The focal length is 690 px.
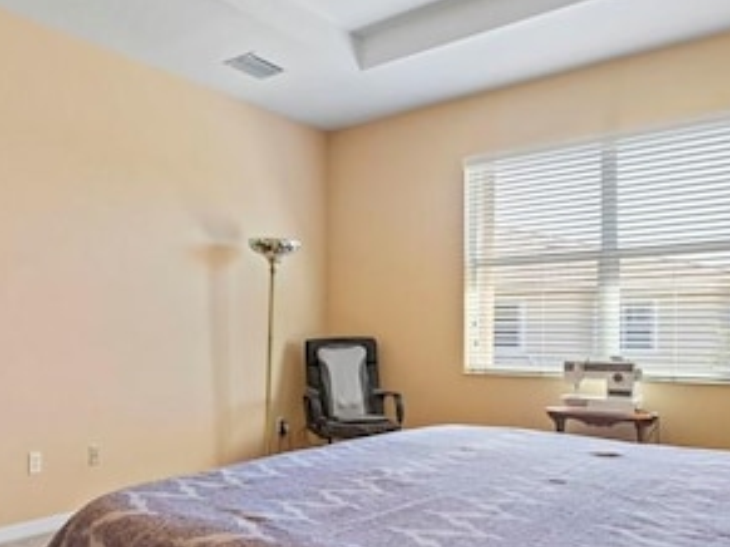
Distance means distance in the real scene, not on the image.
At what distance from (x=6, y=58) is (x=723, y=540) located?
11.5 ft

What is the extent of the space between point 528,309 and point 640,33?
1.62 metres

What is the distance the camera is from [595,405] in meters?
3.98

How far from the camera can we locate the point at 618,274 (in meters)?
4.37

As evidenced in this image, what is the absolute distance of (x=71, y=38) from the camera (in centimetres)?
365

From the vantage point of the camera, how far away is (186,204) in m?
4.29

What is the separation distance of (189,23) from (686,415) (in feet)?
11.0

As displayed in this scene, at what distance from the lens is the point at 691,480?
198 cm

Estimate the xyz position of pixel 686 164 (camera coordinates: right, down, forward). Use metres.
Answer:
(1.68, -0.56, 4.21)

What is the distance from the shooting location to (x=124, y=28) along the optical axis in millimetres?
3608

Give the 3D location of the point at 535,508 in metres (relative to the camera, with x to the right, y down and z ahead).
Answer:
(0.36, 0.53, 1.58)

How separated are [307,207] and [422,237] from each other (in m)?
0.92

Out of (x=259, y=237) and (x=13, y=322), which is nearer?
(x=13, y=322)

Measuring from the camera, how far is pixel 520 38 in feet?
13.1

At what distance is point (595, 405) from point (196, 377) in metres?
2.31

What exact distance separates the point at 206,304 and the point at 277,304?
0.69 metres

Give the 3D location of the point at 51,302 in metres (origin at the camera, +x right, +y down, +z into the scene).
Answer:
(-1.65, 0.15, 3.42)

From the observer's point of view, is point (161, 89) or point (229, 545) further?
point (161, 89)

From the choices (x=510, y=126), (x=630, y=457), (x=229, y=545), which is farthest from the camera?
(x=510, y=126)

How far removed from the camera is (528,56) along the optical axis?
424 cm

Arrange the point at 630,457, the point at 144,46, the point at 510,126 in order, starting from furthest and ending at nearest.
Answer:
1. the point at 510,126
2. the point at 144,46
3. the point at 630,457

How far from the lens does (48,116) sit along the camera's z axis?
351 cm
